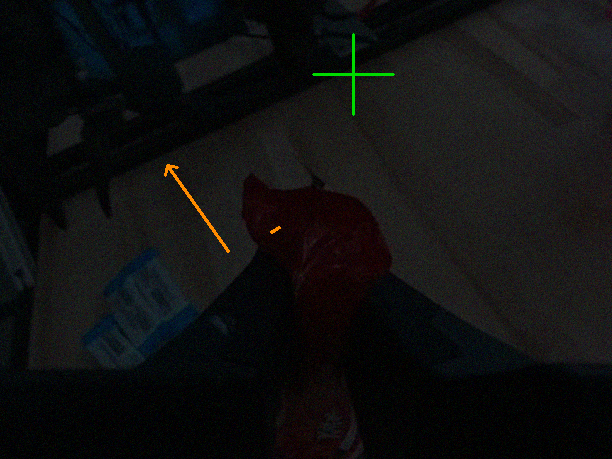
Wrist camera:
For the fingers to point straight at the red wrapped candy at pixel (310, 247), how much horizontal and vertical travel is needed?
0.1 inches left, 0.6 inches up
